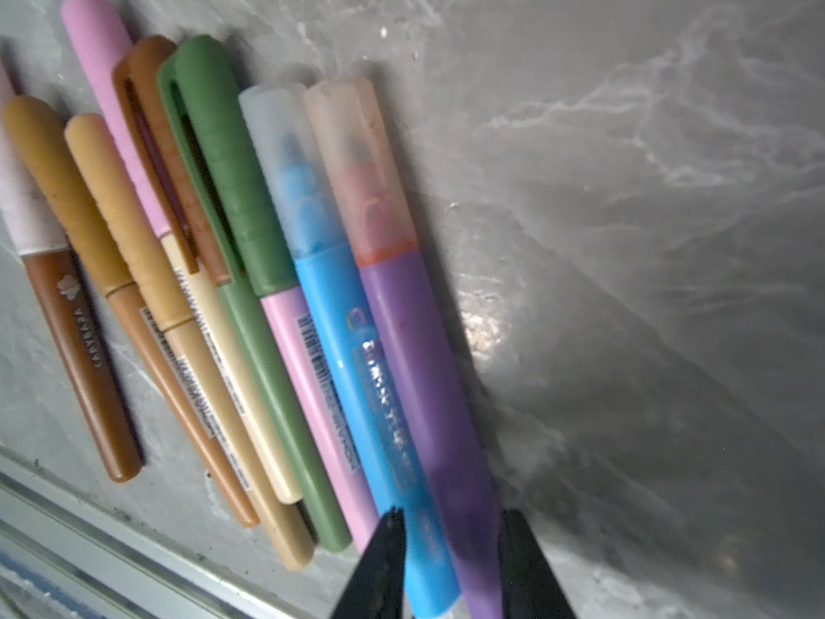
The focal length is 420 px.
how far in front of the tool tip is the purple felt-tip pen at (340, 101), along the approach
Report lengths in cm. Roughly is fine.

4 cm

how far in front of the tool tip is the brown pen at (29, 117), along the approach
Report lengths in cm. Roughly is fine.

7 cm

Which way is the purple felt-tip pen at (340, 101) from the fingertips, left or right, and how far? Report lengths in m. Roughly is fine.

left 0.02 m

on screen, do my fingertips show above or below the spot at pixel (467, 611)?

above

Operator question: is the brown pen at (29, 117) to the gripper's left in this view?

yes

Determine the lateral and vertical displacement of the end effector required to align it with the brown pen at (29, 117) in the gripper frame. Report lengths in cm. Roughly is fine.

left 12 cm and up 8 cm

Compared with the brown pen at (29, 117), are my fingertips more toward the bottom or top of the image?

bottom

